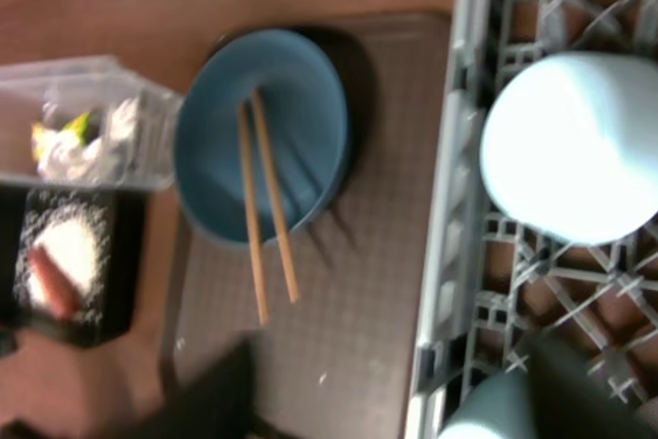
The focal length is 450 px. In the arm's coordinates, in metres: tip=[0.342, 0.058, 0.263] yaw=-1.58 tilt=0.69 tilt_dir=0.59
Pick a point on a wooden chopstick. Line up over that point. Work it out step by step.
Wooden chopstick: pixel (271, 178)
Spot straight below the gripper: (532, 289)
Error right in the picture: about -0.220 m
Error up in the picture: about 0.095 m
Picture right, in the arm's axes = (cos(yaw), sin(yaw)) = (cos(-1.58), sin(-1.58)) = (-0.009, -1.000)
Picture up, in the arm's axes = (-sin(yaw), cos(yaw)) = (1.000, -0.009)
Move = error right * picture right + error up * picture up = -0.220 * (-0.009, -1.000) + 0.095 * (1.000, -0.009) = (0.097, 0.219) m
Goal = tip + move = (0.342, 0.058) + (0.097, 0.219) = (0.439, 0.277) m
Length of the move = sqrt(0.097^2 + 0.219^2) = 0.240 m
Lined up already (within 0.02 m)? 0.240 >= 0.02, so no
